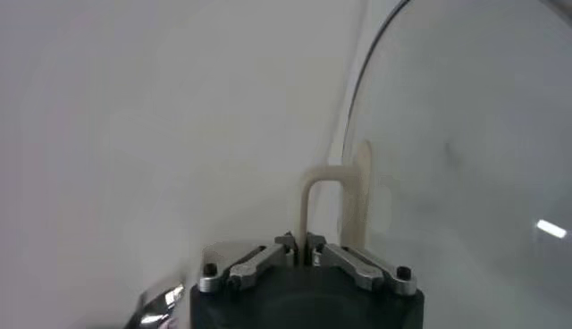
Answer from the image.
How far does pixel (207,28) lie from the point of view of this shot? Roughly is fine.
approx. 41 cm

Pixel (151,176) or pixel (40,22), which one's closer?
pixel (40,22)

Find the depth of pixel (251,220). Roughly is fine.
approx. 54 cm

what is distance between pixel (151,176) and pixel (34,273)
Roughly is fine.
approx. 30 cm

What's the camera depth reading for pixel (256,31)? Roughly is fine.
approx. 42 cm

Checking: how far is pixel (256,31) from pixel (207,28)? Roughly is fine.
approx. 7 cm

What's the straight distance from pixel (40,22) over to pixel (214,41)? Roughly is fine.
approx. 22 cm

What is the distance between the camera and pixel (214,41)? Roughly is fine.
approx. 42 cm

